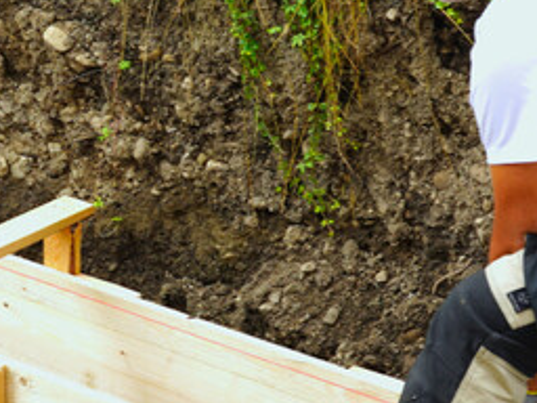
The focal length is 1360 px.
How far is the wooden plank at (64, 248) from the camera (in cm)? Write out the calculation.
Edge pixels: (73, 224), (73, 275)
Physical span ≈ 16.5 cm
Span in the image = 275 - 224 = 51 px
Distance = focal length * physical span / span in the image = 1360 * 16.5 / 51 = 440.0 cm
